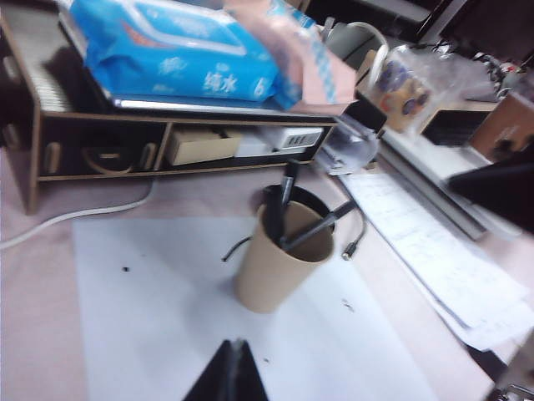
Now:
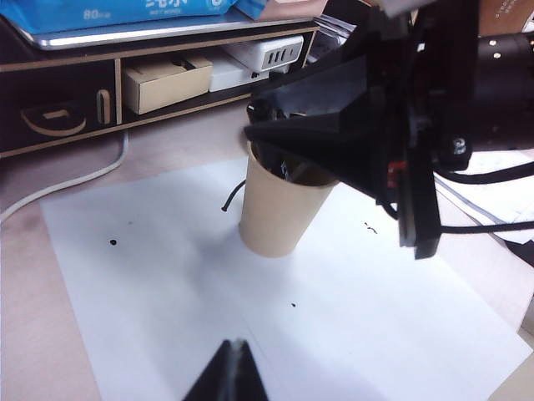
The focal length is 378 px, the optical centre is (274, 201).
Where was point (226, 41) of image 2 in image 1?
[258, 123]
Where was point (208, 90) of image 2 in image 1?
[233, 155]
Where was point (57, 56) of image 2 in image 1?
[124, 113]
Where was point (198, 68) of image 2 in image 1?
[231, 137]
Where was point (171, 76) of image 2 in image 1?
[208, 140]
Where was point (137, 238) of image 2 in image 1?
[146, 270]
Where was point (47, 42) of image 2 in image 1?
[120, 101]
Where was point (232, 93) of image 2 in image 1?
[252, 161]
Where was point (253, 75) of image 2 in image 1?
[273, 150]
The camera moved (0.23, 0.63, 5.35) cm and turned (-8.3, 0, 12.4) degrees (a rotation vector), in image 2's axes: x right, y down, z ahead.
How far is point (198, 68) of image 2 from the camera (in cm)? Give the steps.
In image 1: (231, 137)
Lens distortion: small
Corrected for the turn = (231, 137) rotated by (8.3, 0, -12.4) degrees = (210, 91)
Parallax in y = 91 − 68 = 23 px
Pixels from centre = 91 − 201 = -110 px
Depth = (focal length × move down − pixels from centre × move ahead) / parallax = (378 × 0.63 − (-110) × 5.35) / 23 = (238.14 − (-588.5)) / 23 = 826.64 / 23 = 35.9 cm
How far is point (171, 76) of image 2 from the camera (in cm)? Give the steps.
In image 1: (208, 140)
Lens distortion: small
Corrected for the turn = (208, 140) rotated by (8.3, 0, -12.4) degrees = (188, 99)
Parallax in y = 99 − 76 = 23 px
Pixels from centre = 99 − 201 = -102 px
Depth = (focal length × move down − pixels from centre × move ahead) / parallax = (378 × 0.63 − (-102) × 5.35) / 23 = (238.14 − (-545.7)) / 23 = 783.84 / 23 = 34.1 cm
